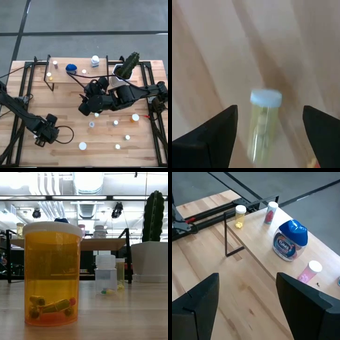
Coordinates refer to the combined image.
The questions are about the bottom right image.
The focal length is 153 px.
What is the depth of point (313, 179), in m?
2.734
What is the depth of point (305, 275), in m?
0.322
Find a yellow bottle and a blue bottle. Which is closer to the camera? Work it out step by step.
Yellow bottle: at (241, 215), depth ≈ 39.3 cm
Blue bottle: at (290, 240), depth ≈ 32.4 cm
Comparison: 32.4 < 39.3
Closer to the camera: blue bottle
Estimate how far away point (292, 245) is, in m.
0.328
